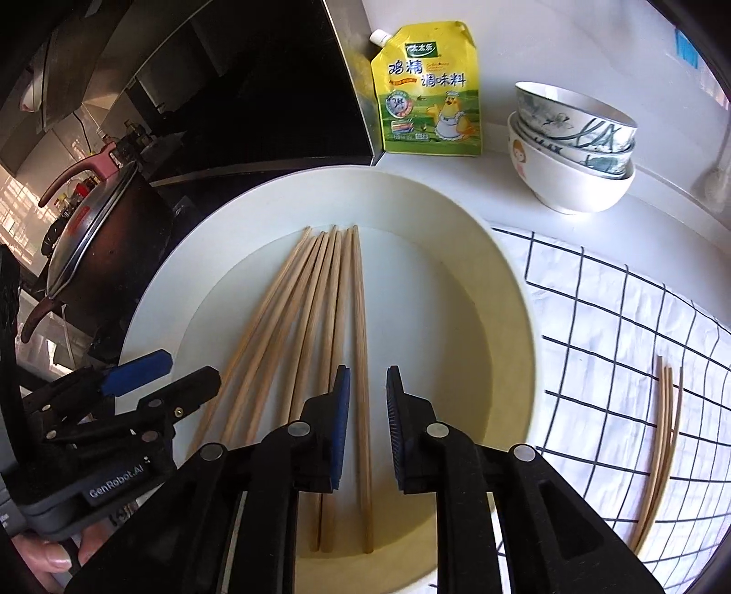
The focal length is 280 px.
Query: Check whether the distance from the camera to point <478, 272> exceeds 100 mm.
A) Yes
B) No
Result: A
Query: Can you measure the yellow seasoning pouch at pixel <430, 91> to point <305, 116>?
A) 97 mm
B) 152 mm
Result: B
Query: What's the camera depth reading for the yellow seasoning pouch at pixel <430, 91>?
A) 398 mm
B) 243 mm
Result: B
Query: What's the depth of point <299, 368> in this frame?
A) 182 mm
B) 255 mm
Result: A
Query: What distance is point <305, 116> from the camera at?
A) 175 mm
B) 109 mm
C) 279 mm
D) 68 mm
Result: C
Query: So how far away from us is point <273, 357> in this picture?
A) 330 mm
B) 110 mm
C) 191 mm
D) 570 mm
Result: C
